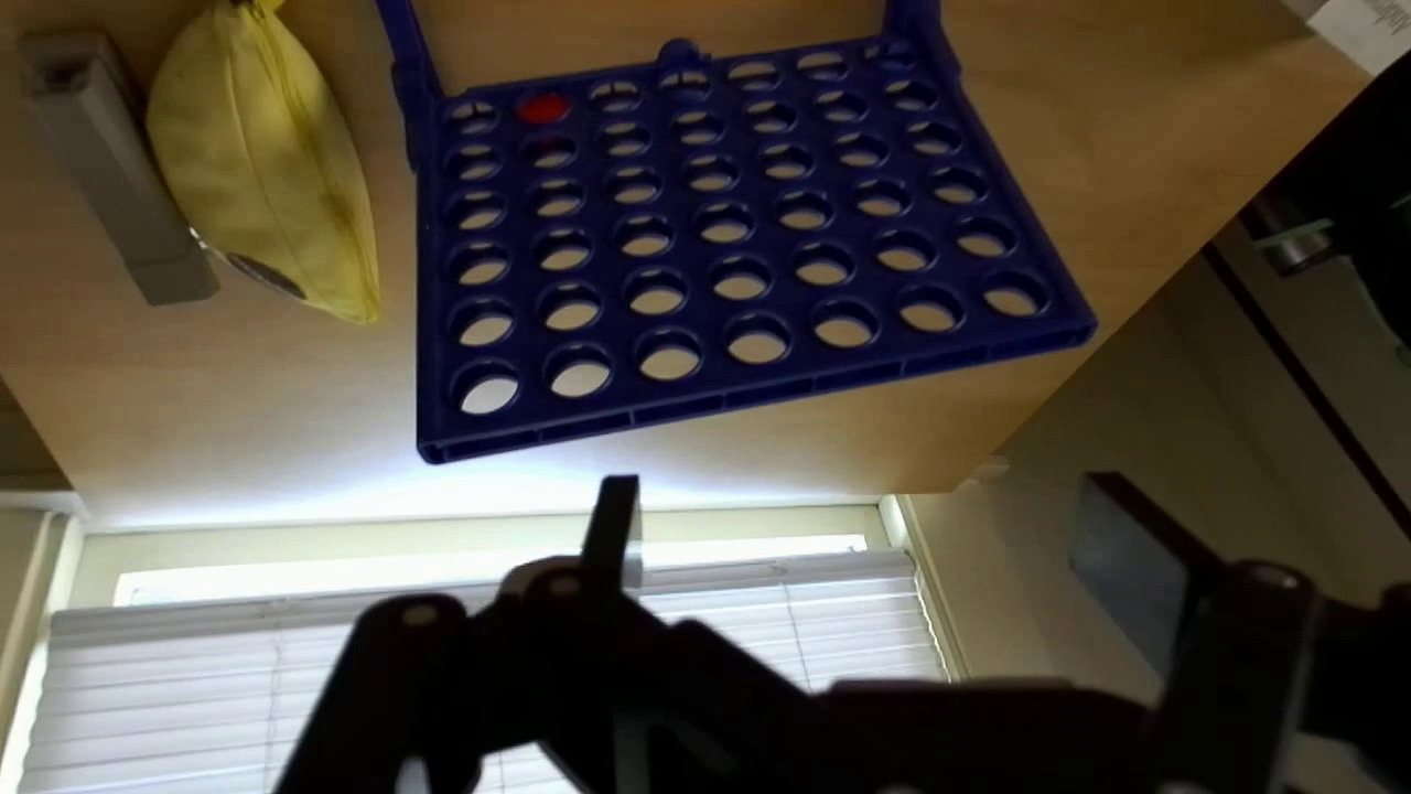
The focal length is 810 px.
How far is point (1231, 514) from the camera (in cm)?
110.6
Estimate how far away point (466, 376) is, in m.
0.31
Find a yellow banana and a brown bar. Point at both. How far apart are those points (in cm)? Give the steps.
Yellow banana: at (265, 167), depth ≈ 41.6 cm
Brown bar: at (124, 183), depth ≈ 41.2 cm
Difference in the image plane ≈ 7.0 cm
Depth difference = 41.6 - 41.2 = 0.4 cm
Total distance = √(difference in the image plane² + depth difference²) = √(7.0² + 0.4²) = 7.0 cm
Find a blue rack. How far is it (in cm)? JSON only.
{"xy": [758, 192], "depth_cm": 34.9}
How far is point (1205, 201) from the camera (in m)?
0.64
